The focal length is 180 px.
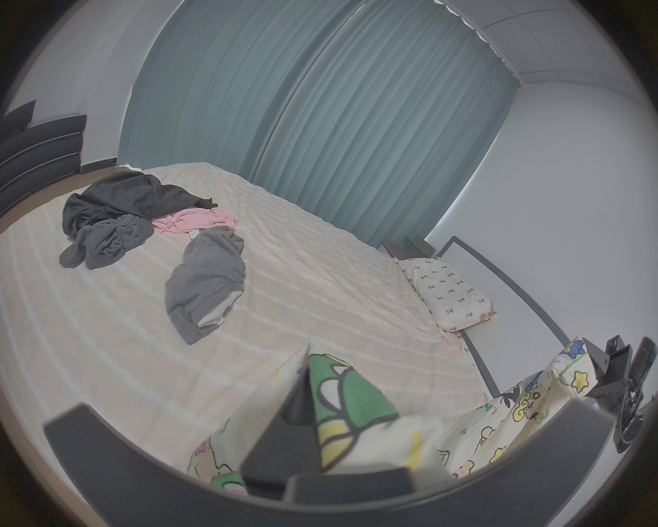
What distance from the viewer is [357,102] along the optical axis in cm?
104.3

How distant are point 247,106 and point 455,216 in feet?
6.448

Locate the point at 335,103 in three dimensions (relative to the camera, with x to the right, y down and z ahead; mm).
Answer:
(57, -1190, 1049)

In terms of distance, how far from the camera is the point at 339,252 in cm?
89.9

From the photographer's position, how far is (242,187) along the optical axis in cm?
94.7

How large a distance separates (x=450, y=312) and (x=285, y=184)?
4.792ft

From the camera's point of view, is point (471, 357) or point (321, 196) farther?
point (321, 196)

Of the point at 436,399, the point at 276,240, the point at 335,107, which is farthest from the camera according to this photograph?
the point at 335,107

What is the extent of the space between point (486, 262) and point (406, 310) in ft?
2.521

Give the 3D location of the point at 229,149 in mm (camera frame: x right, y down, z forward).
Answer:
(-797, -915, 1170)

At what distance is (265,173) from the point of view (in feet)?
4.248

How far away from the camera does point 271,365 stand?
287mm

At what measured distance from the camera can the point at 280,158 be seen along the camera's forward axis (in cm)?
124.4

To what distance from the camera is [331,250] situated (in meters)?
0.873

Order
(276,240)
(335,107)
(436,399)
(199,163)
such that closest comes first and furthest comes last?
(436,399), (276,240), (199,163), (335,107)

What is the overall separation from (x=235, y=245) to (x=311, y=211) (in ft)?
3.612

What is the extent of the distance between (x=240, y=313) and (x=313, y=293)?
23.4cm

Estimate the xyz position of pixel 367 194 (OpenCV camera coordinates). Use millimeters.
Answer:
(341, -587, 1432)

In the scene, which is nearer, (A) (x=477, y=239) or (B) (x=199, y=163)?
(B) (x=199, y=163)

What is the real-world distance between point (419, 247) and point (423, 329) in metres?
0.990

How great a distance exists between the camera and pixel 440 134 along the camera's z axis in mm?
1135

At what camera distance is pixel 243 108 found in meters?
1.011

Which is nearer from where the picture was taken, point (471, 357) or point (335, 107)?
point (471, 357)
